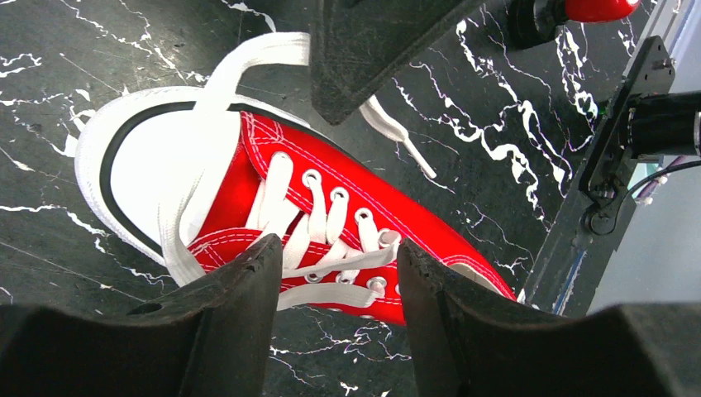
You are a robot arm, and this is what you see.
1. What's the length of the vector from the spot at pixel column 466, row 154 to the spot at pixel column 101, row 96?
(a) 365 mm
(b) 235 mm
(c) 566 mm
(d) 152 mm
b
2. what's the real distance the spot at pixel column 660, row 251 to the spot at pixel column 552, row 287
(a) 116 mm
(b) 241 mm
b
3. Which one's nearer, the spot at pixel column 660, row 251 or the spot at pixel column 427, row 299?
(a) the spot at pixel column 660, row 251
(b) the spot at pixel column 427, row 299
b
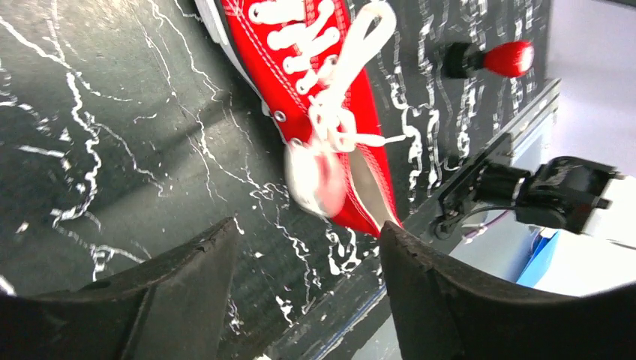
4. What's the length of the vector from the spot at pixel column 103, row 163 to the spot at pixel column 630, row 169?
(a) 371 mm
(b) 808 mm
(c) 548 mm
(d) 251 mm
b
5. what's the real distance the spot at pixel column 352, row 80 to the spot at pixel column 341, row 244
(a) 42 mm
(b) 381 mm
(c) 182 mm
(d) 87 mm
c
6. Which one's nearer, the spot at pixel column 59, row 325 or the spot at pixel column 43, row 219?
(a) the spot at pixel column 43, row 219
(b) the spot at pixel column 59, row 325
b
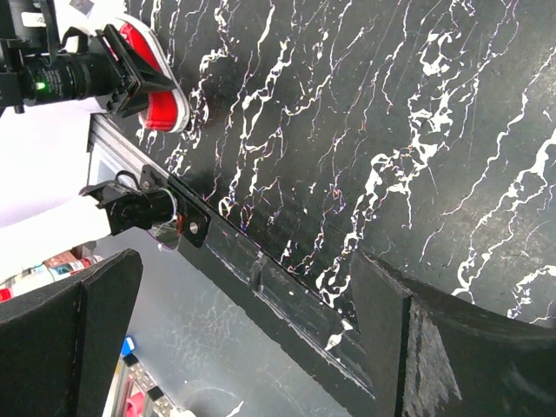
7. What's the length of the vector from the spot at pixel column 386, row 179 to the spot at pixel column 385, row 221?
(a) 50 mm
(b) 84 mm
a
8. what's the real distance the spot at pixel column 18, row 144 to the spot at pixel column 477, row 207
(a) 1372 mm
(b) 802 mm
b
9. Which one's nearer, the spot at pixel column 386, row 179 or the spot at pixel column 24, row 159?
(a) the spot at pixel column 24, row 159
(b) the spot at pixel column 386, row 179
b
